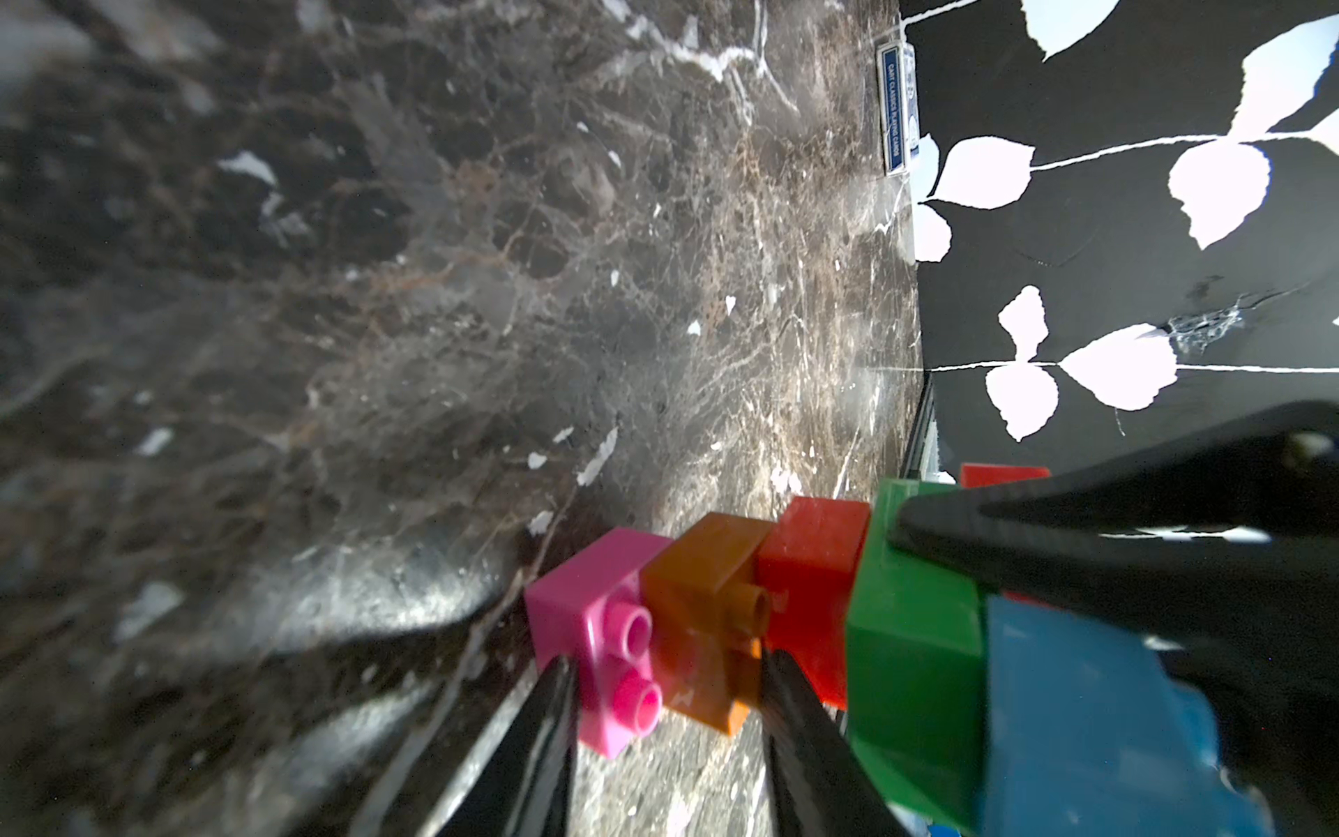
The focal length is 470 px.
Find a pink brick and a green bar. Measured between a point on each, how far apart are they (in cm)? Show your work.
Pink brick: pixel (583, 605), depth ≈ 9.2 cm
Green bar: pixel (913, 617), depth ≈ 7.4 cm
Gap across the image ≈ 5.5 cm
Depth gap = 9.2 - 7.4 = 1.8 cm
Total distance = √(gap across the image² + depth gap²) = √(5.5² + 1.8²) = 5.8 cm
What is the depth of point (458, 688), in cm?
8.9
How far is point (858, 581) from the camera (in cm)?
8.3
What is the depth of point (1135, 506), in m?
0.090
